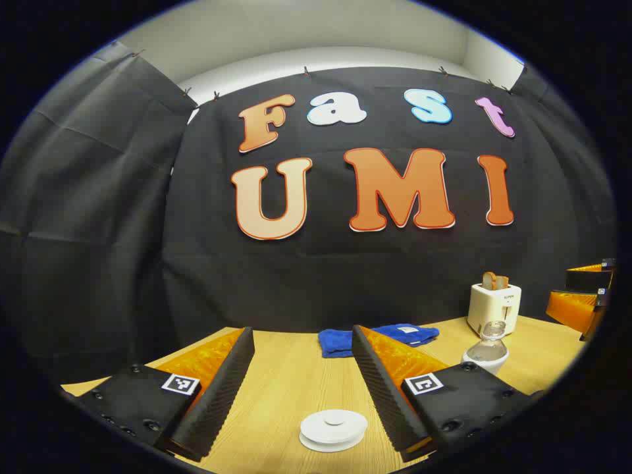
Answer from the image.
**Question:** which one closer to camera, pixel (188, 180) or pixel (138, 281)?
**Answer:** pixel (138, 281)

**Question:** which one closer to camera, pixel (227, 291) or pixel (468, 249)?
**Answer:** pixel (468, 249)

**Question:** Estimate depth: pixel (243, 297).
**Answer:** Somewhere near 729 mm.

